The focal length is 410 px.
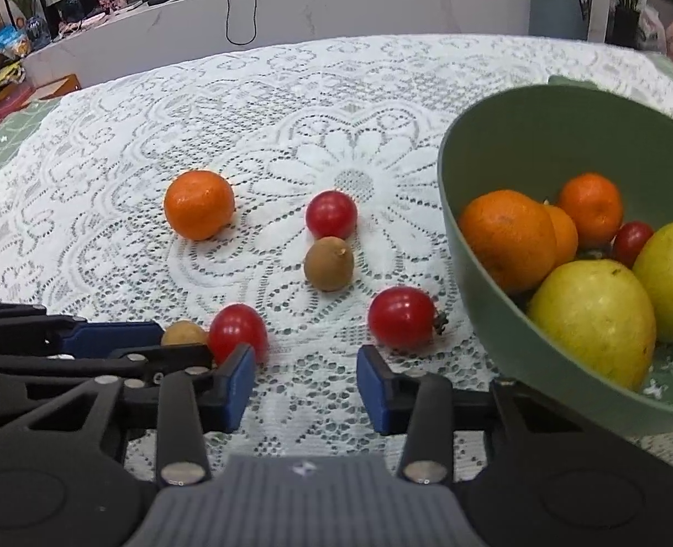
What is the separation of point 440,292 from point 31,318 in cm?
20.9

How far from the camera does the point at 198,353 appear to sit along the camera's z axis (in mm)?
171

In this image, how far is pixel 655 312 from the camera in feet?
0.53

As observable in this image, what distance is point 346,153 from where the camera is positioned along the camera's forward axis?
0.30 metres

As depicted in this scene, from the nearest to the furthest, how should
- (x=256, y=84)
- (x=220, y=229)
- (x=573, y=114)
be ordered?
(x=573, y=114)
(x=220, y=229)
(x=256, y=84)

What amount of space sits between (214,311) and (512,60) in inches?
16.68

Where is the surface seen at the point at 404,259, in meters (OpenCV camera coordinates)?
(0.039, -0.008, 0.239)

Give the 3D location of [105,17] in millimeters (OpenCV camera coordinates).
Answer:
(-1070, -1206, 1455)

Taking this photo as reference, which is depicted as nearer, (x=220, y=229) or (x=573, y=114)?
(x=573, y=114)

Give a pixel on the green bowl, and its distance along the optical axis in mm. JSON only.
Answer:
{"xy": [588, 104], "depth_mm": 201}

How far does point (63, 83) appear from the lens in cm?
149.9

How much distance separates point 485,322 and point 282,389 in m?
0.10

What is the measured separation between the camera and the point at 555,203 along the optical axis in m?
0.24

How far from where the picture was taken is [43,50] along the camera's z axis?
1.43m

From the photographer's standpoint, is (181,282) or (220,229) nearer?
(181,282)

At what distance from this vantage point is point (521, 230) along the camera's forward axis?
15.8cm

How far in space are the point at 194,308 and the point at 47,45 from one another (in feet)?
6.98

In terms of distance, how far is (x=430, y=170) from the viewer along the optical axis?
0.941ft
